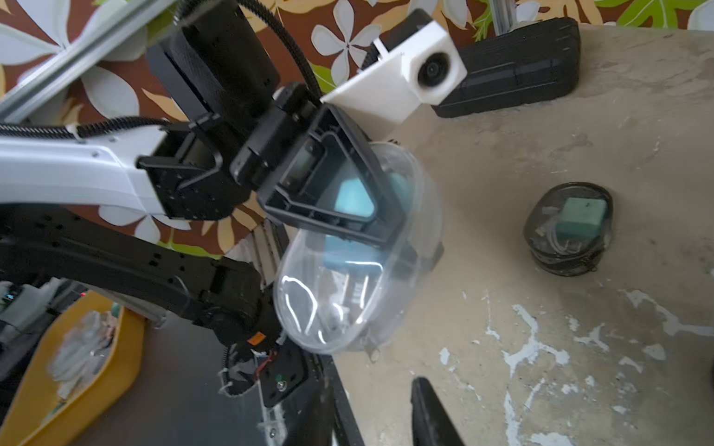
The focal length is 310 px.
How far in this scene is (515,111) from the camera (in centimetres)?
53.6

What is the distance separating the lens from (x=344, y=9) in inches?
23.75

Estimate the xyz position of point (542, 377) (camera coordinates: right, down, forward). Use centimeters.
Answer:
(18.2, 14.1, 30.1)

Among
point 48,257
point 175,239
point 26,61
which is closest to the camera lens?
point 48,257

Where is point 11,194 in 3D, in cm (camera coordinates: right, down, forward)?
(-28.7, -2.3, 27.1)

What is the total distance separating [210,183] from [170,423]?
458mm

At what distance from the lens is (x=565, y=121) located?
469 millimetres

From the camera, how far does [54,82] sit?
470 millimetres

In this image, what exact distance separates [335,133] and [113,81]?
1.826 ft

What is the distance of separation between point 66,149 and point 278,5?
1.459 feet

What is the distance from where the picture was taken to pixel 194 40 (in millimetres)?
192

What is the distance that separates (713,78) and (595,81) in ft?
0.438

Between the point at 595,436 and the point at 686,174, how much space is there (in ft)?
0.951

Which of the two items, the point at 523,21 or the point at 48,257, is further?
the point at 523,21

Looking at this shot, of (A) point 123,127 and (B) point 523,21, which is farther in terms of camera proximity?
(B) point 523,21

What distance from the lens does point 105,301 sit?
30.74 inches

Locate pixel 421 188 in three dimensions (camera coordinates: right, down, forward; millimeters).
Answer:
(30, -15, 143)

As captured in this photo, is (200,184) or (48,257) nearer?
(200,184)

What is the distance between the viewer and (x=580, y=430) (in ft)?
0.874

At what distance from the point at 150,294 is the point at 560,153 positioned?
56.5 cm

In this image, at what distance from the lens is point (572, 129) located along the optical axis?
1.488ft

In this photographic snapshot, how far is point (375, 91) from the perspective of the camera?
0.191m

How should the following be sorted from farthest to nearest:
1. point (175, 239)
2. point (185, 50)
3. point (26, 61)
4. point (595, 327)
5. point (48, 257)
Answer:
point (175, 239) → point (26, 61) → point (48, 257) → point (595, 327) → point (185, 50)
